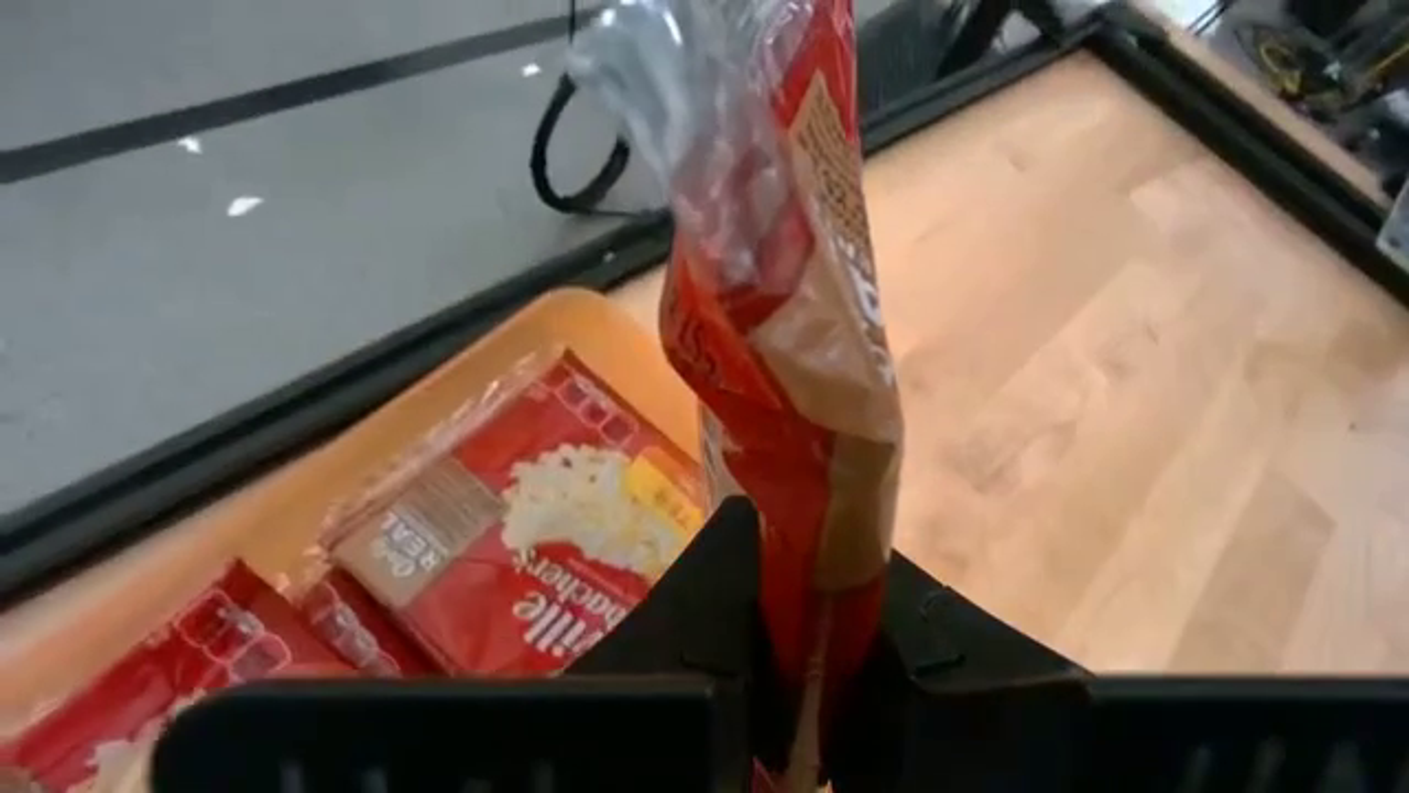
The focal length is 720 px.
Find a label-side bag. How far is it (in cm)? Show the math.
Pixel: (520, 531)
Edge pixels: (412, 635), (635, 412)
Size in the image = √((635 − 412)² + (635 − 412)²) = 315 px
True size ≈ 10.3 cm
Distance from the camera = focal length × true size / size in the image = 720 × 10.3 / 315 = 23.5 cm
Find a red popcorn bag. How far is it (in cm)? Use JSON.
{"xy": [721, 75], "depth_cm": 7.2}
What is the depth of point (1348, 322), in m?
0.53
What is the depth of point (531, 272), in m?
0.31
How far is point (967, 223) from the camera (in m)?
0.46
